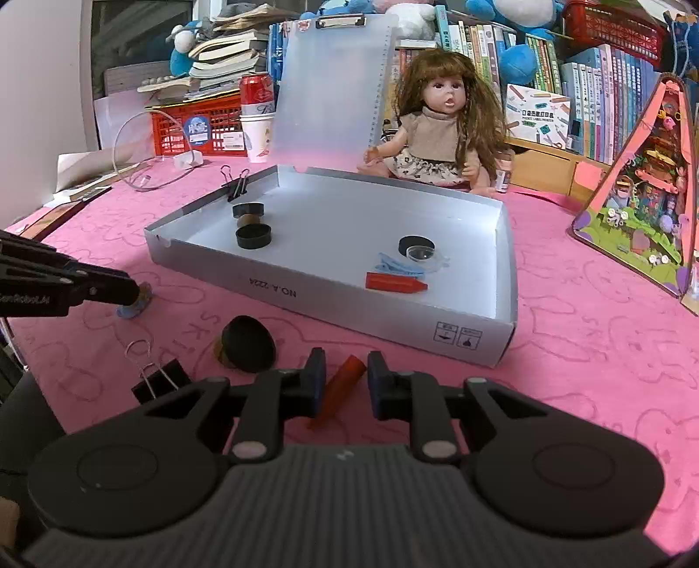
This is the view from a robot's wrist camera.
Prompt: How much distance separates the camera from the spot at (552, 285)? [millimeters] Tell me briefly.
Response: Seen from the camera, the spot at (552, 285) lies at a depth of 256 mm.

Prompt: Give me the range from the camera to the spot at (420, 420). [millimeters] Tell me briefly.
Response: The distance from the camera to the spot at (420, 420) is 68 mm.

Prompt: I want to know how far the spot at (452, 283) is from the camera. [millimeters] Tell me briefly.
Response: From the lens, the spot at (452, 283) is about 252 mm away.

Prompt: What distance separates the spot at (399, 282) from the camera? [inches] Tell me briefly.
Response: The camera sees the spot at (399, 282) at a depth of 10 in.

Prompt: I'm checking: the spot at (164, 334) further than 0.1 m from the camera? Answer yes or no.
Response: yes

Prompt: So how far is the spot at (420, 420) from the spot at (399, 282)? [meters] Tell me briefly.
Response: The real-world distance between the spot at (420, 420) and the spot at (399, 282) is approximately 0.18 m.

